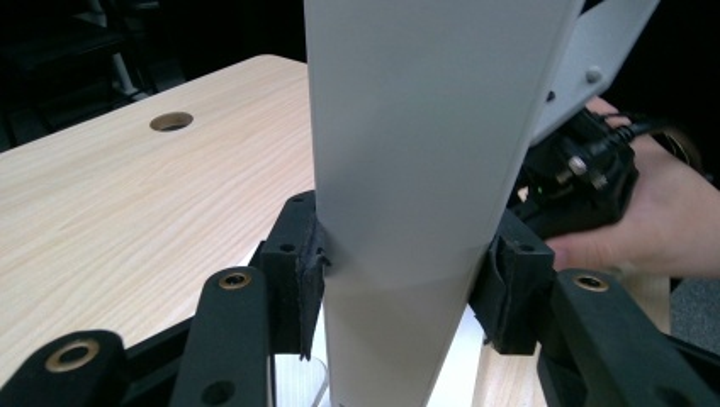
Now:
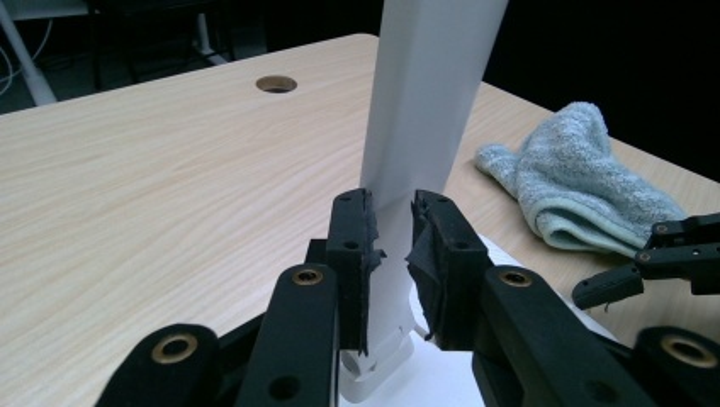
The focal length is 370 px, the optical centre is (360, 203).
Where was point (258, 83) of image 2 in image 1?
[153, 124]
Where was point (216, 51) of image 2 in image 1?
[140, 89]
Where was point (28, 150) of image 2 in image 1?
out of view
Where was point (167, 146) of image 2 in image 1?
[52, 206]
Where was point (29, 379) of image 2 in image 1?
out of view
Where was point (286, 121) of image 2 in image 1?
[180, 158]
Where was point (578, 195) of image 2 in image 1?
hidden
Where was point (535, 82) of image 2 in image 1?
hidden
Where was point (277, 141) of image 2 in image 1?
[170, 180]
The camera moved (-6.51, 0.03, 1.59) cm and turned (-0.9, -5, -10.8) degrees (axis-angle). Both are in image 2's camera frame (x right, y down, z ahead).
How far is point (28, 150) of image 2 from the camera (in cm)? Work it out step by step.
Match in image 1: out of view, so can't triangulate
Depth ≈ 30.8 cm
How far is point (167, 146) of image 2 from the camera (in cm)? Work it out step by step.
Match in image 1: (52, 206)
Lens distortion: small
With the camera's turn undone = (52, 206) rotated by (0.9, 5, 10.8) degrees = (108, 149)
Disparity in x = 108 - 167 = -59 px
Pixels from centre = 108 - 360 = -252 px
Depth = (focal length * move right - pixels from centre * move ahead) / disparity = (370 * (-6.51) - (-252) * 1.59) / (-59) = (-2408.7 - (-400.68)) / (-59) = -2008.02 / (-59) = 34.0 cm
